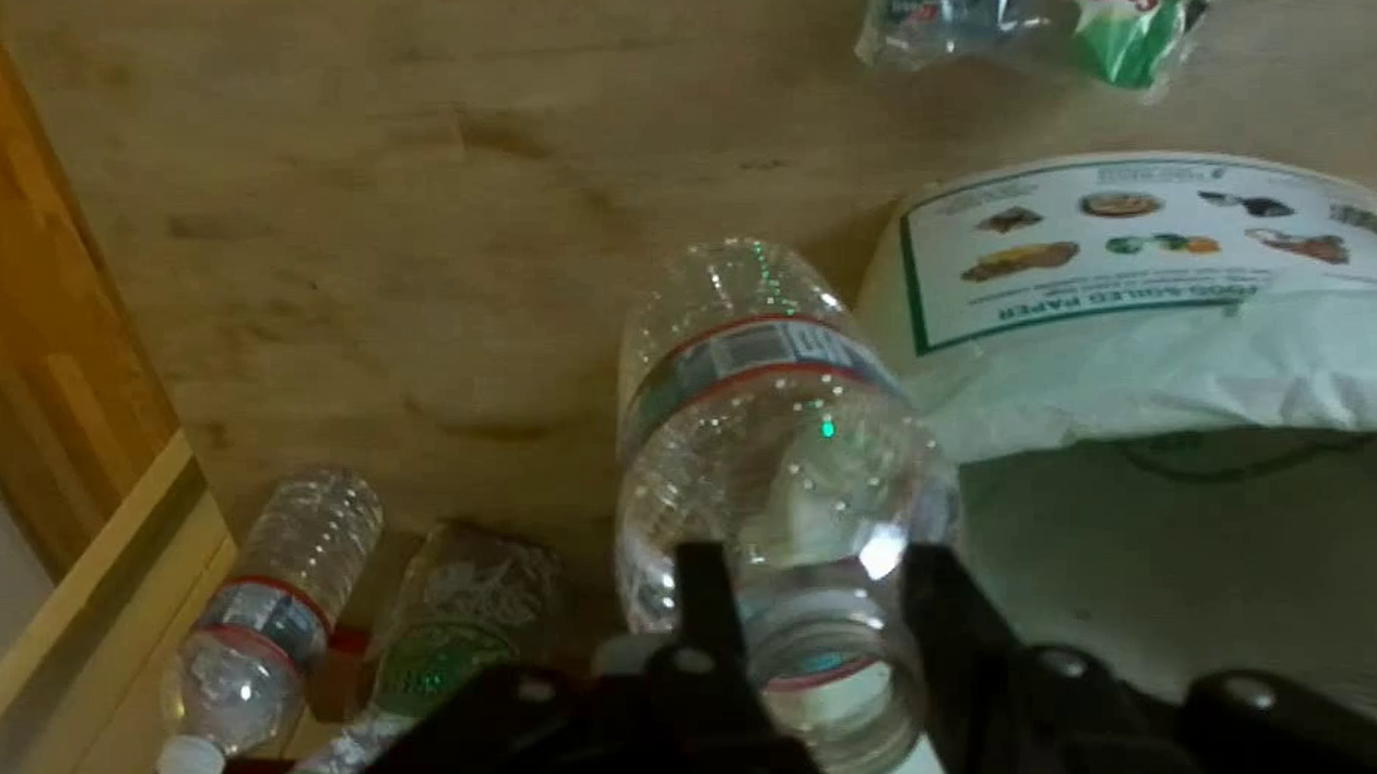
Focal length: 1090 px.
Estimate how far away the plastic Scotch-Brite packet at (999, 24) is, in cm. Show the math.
True size ≈ 12.1 cm
Endpoints: (863, 24), (1196, 24)
Apparent size = 1196 − 863 = 333 px
Distance from the camera = focal length × true size / apparent size = 1090 × 12.1 / 333 = 39.6 cm
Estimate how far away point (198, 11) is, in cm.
46.2
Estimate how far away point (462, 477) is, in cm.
61.4
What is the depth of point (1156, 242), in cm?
36.5
